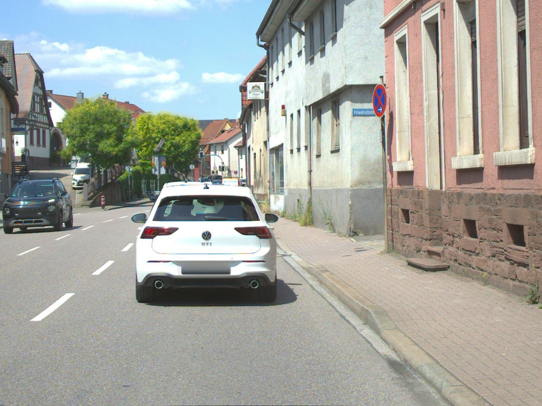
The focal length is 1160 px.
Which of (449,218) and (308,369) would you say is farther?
(449,218)

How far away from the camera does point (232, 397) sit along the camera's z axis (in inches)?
322

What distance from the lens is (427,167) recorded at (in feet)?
59.5

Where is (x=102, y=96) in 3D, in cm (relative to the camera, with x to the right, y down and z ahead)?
(-1158, -726, 7976)

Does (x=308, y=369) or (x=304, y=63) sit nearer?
(x=308, y=369)

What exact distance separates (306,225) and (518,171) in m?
19.4

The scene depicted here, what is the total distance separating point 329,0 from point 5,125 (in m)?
38.0

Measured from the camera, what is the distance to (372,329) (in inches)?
468

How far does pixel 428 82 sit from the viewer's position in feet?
58.6

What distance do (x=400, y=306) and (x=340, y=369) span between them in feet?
10.3

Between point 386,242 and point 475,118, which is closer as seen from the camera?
point 475,118

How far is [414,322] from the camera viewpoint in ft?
37.6

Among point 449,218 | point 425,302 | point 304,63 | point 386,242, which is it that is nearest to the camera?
point 425,302

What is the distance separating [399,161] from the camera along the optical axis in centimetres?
2051

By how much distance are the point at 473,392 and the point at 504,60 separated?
6.37 m

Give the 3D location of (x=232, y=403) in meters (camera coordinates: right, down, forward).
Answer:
(-0.26, 1.37, 7.93)

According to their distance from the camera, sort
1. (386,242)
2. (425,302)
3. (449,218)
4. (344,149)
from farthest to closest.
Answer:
(344,149) > (386,242) > (449,218) > (425,302)

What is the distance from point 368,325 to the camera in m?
12.2

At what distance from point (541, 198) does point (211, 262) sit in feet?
12.5

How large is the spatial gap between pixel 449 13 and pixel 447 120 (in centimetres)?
179

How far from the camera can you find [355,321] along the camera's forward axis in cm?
1254

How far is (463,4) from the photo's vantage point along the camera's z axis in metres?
15.3

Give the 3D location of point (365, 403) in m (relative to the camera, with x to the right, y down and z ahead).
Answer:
(0.65, 1.37, 7.97)
